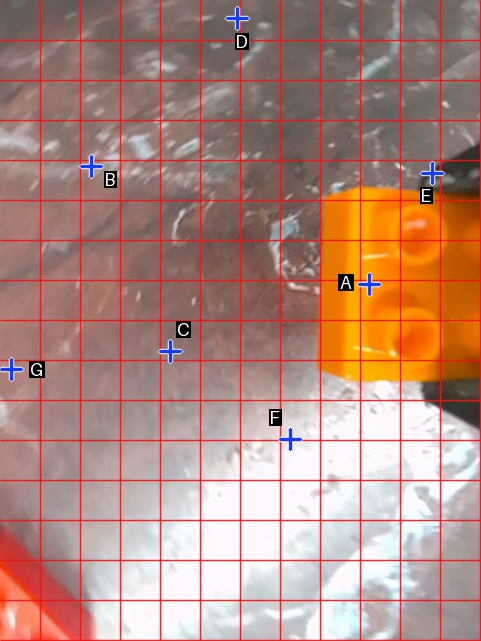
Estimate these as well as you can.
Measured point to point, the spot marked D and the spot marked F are 118 mm apart.
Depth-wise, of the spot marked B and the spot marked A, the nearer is the spot marked A.
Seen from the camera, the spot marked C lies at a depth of 137 mm.
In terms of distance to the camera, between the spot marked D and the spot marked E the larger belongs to the spot marked D.
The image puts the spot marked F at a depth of 145 mm.
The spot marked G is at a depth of 126 mm.
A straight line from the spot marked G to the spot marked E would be 97 mm long.
